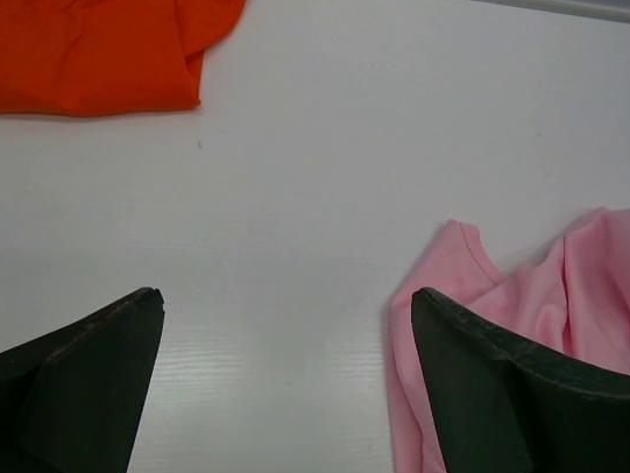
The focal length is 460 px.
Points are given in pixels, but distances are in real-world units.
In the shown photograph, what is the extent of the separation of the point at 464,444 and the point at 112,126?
0.411m

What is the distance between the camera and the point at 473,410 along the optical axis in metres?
0.097

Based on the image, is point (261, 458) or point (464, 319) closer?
point (464, 319)

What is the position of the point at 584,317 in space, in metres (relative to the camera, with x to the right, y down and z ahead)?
(0.231, 0.070, 0.392)

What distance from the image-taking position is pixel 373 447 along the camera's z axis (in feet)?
1.163

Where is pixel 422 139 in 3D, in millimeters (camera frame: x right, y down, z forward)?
(110, -100, 475)

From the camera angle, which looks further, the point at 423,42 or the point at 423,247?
the point at 423,42

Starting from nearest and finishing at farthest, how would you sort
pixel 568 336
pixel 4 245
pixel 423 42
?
pixel 4 245, pixel 568 336, pixel 423 42

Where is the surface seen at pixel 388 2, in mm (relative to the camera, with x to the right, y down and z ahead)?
(86, -275, 540)

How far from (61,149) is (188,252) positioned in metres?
0.149

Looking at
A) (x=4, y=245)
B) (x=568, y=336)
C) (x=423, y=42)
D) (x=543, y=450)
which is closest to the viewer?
(x=543, y=450)

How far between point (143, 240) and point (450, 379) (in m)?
0.325

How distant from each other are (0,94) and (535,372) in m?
0.458

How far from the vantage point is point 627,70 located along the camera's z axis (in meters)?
0.574

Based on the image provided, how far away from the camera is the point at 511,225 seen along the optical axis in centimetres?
45.6

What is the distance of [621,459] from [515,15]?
25.03 inches

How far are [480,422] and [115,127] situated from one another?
41.4 cm

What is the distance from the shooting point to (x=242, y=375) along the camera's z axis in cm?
35.7

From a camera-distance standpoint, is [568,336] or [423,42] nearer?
[568,336]

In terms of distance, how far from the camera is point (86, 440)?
0.314 ft

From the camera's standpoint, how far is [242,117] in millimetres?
445

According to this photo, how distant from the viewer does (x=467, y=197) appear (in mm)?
459

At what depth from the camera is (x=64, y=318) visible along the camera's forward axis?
34.8cm
